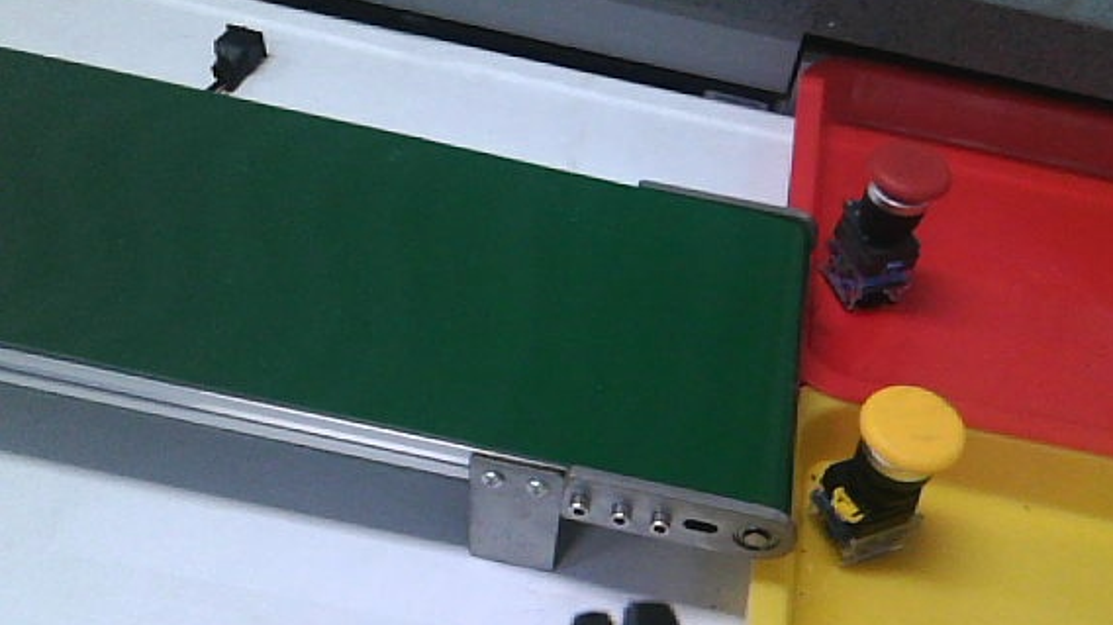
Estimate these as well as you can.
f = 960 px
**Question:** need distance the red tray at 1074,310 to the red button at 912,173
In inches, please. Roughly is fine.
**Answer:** 5 in

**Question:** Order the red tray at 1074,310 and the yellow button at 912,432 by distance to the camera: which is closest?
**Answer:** the yellow button

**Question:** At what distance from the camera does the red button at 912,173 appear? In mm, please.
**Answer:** 429 mm

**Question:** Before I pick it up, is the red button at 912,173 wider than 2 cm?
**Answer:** yes

